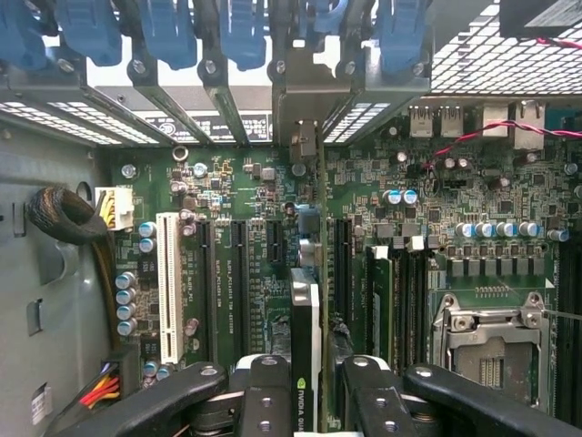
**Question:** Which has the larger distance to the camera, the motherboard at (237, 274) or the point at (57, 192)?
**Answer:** The motherboard at (237, 274)

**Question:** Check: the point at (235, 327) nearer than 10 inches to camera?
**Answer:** Yes

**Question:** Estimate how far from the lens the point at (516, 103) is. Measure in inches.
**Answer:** 7.4 inches

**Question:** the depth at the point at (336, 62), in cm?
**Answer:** 10.5 centimetres

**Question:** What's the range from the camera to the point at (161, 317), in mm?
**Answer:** 203 millimetres

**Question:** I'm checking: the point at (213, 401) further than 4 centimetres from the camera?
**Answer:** Yes

